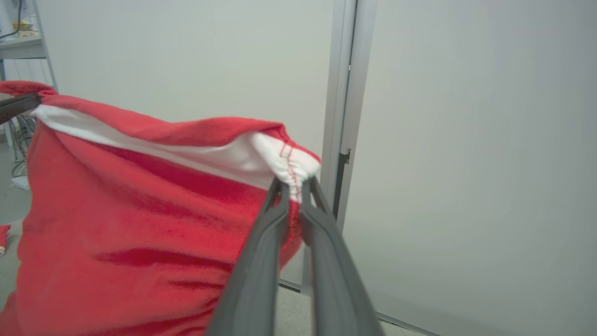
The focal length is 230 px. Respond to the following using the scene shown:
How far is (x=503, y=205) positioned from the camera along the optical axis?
39.8 centimetres

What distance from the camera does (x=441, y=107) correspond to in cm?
38.0

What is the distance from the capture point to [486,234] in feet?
1.388

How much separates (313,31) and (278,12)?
0.074 m

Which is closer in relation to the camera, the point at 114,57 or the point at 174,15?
the point at 174,15

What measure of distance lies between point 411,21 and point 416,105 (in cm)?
13.1

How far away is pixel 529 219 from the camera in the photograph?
39.0 cm

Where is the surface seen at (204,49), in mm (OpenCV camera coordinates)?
(-197, -249, 480)

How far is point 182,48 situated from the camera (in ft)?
1.628

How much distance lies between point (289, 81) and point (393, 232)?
379mm

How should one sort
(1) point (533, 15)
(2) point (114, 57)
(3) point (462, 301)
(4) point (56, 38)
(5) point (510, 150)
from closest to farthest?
(1) point (533, 15) < (5) point (510, 150) < (3) point (462, 301) < (2) point (114, 57) < (4) point (56, 38)

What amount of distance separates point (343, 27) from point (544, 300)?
65.7 cm

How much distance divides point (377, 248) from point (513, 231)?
253mm

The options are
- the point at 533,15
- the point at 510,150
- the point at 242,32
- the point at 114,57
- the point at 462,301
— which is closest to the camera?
the point at 533,15

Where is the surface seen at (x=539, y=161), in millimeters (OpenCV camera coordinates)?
(399, -9, 357)

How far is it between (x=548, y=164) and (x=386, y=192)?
260 mm

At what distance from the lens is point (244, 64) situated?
1.517ft

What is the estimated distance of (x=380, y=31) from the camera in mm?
371

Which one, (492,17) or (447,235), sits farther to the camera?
(447,235)

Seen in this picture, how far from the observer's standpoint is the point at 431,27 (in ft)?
1.138

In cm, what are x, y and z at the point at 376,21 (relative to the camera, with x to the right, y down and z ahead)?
(13.0, -23.7, 36.8)

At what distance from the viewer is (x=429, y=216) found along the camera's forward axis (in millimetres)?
448

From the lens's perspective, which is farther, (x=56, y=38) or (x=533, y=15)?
(x=56, y=38)
